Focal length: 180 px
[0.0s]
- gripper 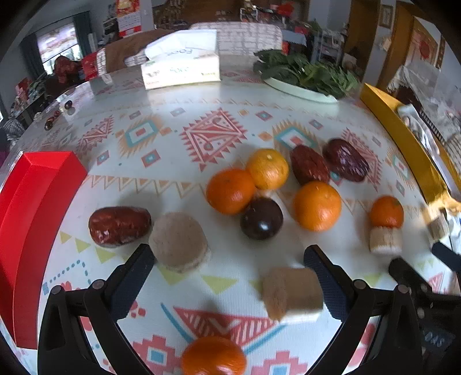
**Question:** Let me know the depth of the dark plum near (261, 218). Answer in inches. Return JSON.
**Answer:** {"result_in": 4.1}

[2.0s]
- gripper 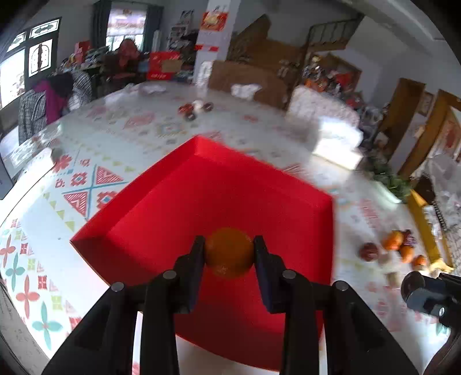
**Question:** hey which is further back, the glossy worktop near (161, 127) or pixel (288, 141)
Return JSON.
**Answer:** {"result": "pixel (288, 141)"}

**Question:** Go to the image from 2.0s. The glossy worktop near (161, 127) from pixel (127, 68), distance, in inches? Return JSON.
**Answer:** {"result_in": 132.2}

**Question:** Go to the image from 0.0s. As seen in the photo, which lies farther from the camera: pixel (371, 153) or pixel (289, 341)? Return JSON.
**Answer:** {"result": "pixel (371, 153)"}

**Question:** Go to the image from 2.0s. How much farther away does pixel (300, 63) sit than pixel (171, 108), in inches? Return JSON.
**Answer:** {"result_in": 71.8}

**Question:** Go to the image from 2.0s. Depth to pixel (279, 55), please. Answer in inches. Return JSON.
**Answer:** {"result_in": 112.6}

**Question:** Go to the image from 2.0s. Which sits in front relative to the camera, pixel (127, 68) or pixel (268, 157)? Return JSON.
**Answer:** {"result": "pixel (268, 157)"}

